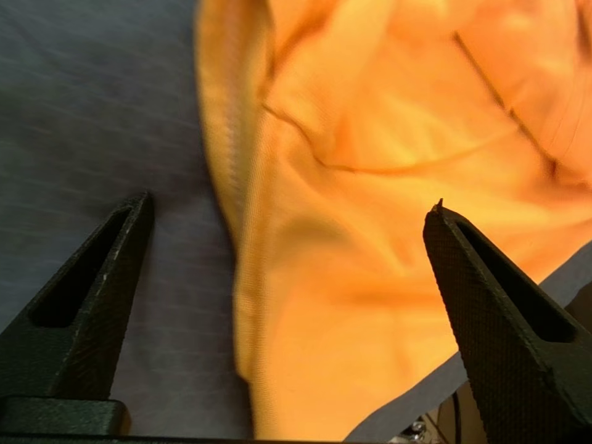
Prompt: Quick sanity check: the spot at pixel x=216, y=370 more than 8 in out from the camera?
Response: no

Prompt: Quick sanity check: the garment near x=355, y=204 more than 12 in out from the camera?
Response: no

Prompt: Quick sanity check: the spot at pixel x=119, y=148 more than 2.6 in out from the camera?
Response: yes

